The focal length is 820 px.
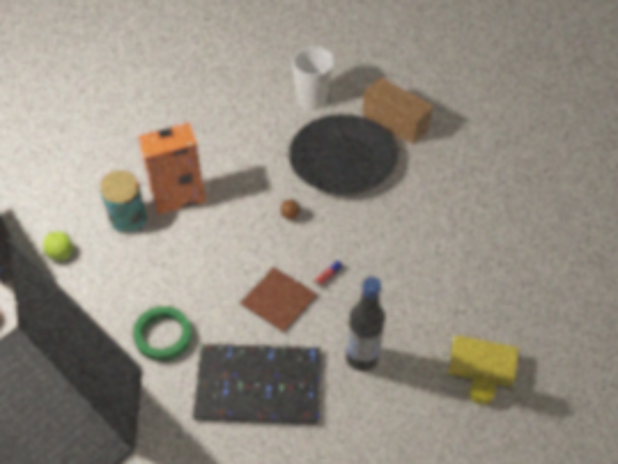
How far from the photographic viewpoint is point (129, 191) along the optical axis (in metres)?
1.552

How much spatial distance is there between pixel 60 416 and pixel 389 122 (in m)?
0.911

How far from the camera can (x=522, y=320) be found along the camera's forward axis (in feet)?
4.971

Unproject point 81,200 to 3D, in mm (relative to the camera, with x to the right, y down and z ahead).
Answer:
(-470, -65, 1684)

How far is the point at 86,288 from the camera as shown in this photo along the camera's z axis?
1.549 metres

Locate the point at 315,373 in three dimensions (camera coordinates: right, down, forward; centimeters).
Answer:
(1.2, 24.8, 142.8)

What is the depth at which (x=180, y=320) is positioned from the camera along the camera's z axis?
147.9 cm

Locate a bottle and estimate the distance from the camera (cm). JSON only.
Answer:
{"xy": [366, 327], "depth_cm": 133.1}

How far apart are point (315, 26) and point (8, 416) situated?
1.161 meters

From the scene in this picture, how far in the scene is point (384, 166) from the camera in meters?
1.725

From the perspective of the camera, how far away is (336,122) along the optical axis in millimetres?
1800

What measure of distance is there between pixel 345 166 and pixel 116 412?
72.0cm

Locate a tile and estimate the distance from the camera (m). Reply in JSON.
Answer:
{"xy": [279, 299], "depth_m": 1.528}

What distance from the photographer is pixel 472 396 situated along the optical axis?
1.403 m

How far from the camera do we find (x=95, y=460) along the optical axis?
131.9 cm

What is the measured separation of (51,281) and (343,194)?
628 millimetres
